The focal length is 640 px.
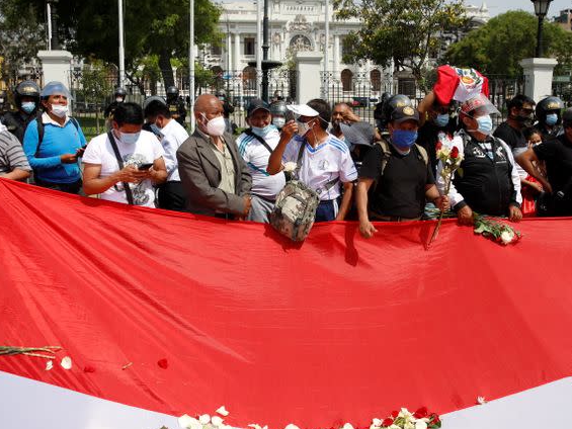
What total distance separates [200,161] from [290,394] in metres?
1.81

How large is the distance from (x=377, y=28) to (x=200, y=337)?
26.3 meters

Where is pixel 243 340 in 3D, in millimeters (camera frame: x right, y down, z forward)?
(-263, 781, 3983)

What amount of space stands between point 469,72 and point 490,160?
831mm

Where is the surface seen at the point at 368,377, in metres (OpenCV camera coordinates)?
(0.50, 0.99, 3.87)

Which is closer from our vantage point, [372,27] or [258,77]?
[258,77]

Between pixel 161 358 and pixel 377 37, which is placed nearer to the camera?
pixel 161 358

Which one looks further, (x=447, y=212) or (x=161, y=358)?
(x=447, y=212)

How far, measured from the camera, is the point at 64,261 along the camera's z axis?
4.06m

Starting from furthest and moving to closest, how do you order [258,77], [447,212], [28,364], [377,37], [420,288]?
1. [377,37]
2. [258,77]
3. [447,212]
4. [420,288]
5. [28,364]

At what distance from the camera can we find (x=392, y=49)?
28.4m

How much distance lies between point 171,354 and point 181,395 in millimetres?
269

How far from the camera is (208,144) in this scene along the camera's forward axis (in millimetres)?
4745

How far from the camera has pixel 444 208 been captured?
442cm

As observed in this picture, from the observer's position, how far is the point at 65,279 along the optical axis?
399 cm

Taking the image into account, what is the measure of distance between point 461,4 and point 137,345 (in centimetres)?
2665

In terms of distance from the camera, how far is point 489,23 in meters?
59.4

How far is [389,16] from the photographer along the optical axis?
91.3 ft

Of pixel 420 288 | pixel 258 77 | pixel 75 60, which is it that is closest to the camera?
pixel 420 288

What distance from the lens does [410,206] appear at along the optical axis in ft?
15.6

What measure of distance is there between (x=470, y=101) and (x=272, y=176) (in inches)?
68.2

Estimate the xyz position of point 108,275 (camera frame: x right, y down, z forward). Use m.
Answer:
(-1.13, 0.39, 4.09)

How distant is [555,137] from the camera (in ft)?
19.6
